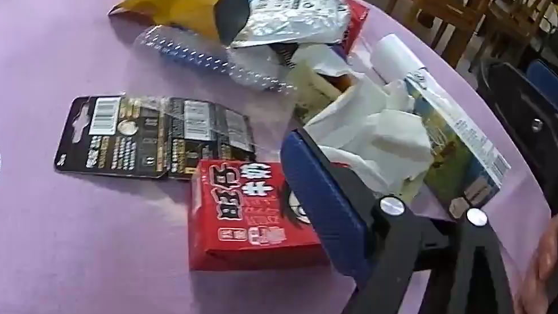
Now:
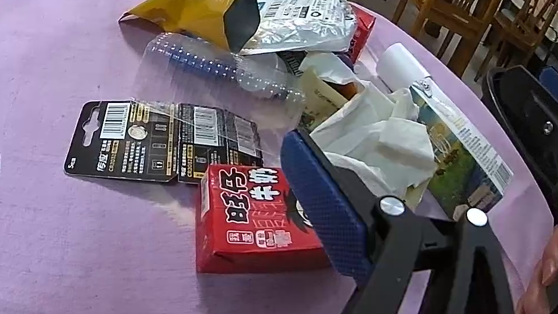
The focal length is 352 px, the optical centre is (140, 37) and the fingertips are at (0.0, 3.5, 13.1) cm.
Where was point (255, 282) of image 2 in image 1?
[249, 279]
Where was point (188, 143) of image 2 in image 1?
[179, 137]
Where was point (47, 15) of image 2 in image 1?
[36, 10]
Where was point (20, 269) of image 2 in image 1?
[13, 268]
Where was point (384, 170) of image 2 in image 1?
[380, 163]
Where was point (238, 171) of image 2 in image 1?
[230, 166]
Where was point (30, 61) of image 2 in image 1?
[20, 57]
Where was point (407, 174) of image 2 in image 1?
[403, 166]
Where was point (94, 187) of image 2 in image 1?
[84, 184]
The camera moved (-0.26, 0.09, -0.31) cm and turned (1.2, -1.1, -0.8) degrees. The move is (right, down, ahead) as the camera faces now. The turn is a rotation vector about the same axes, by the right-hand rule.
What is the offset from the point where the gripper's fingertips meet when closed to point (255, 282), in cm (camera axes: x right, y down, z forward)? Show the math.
In image 1: (249, 279)
Lens distortion: too large to triangulate
Estimated depth ≈ 14.0 cm
Right of the camera ≈ 5.8 cm
Down from the camera ≈ 12.4 cm
Offset = (right, down, depth) - fingertips = (5.8, 12.4, 14.0) - (0.0, 3.5, 13.1) = (5.8, 8.9, 0.9) cm
Between the fingers? no
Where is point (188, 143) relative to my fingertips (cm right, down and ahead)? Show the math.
In image 1: (179, 137)
Lens distortion: small
Without the rotation = (179, 137) rotated by (-1.2, 1.1, 0.8) degrees = (185, 146)
Parallax in x = 185 - 188 = -3 px, too small to triangulate
Estimated depth ≈ 20.9 cm
Right of the camera ≈ 3.0 cm
Down from the camera ≈ 6.5 cm
Offset = (right, down, depth) - fingertips = (3.0, 6.5, 20.9) - (0.0, 3.5, 13.1) = (3.0, 3.0, 7.8) cm
Between the fingers? no
